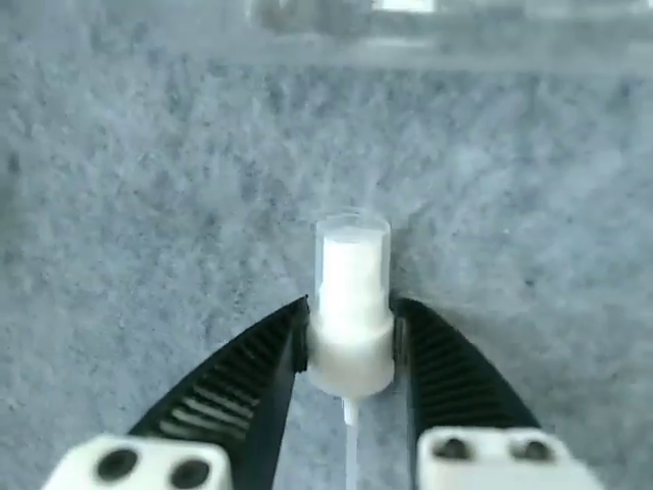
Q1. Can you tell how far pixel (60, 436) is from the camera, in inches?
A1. 8.0 inches

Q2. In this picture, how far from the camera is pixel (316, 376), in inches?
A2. 4.9 inches

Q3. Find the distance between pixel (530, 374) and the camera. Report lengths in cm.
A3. 12.1 centimeters

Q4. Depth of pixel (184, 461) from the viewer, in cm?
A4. 7.4 centimeters

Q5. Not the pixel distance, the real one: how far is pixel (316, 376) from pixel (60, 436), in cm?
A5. 14.6 centimeters

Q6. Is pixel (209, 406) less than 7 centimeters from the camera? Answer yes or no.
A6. no

